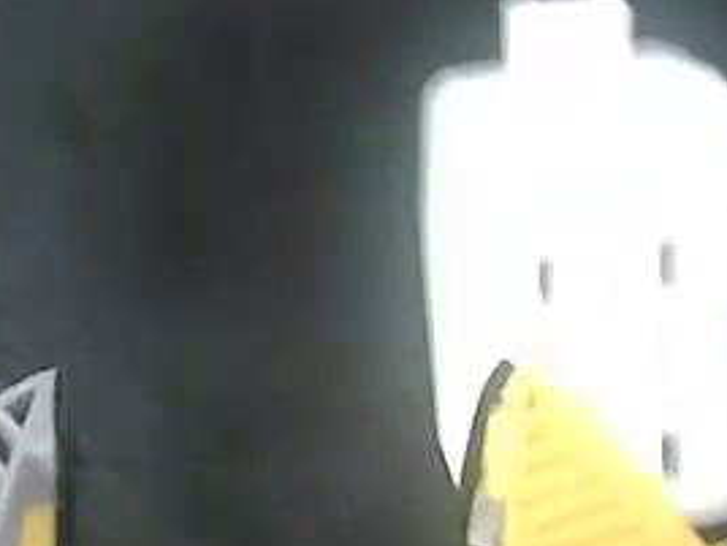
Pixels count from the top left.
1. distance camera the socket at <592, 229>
Approximately 5.1 inches.
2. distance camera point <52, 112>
Approximately 5.3 inches.
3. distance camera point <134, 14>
Approximately 5.2 inches.
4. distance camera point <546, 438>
Approximately 4.7 inches.
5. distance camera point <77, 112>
Approximately 5.3 inches.
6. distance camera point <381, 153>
Approximately 5.5 inches.
